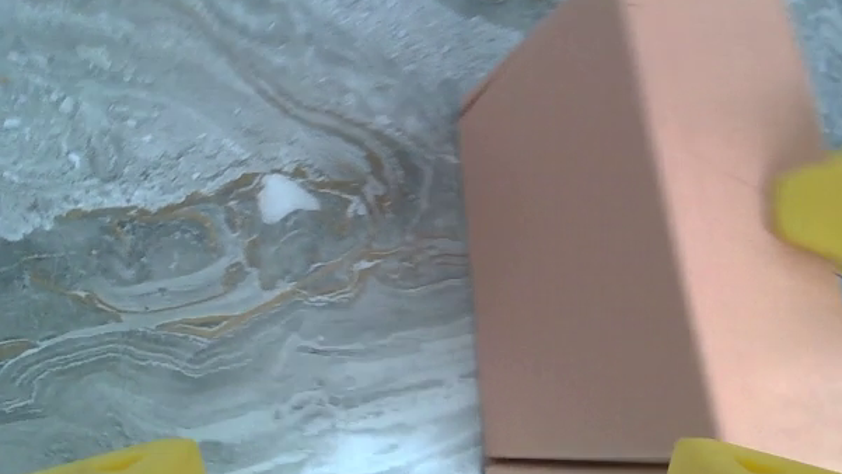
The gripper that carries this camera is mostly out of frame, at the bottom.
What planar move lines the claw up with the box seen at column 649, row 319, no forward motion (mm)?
53 right, 1 up
